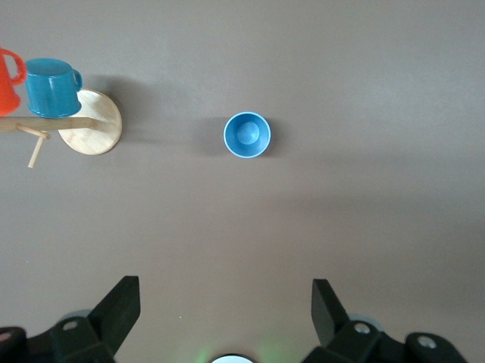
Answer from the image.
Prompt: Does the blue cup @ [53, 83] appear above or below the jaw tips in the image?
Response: above

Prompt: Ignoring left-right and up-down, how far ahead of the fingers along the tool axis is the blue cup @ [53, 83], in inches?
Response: 10.9

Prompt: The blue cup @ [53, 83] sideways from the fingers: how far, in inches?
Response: left 10.6

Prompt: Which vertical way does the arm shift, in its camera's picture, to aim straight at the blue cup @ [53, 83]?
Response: up

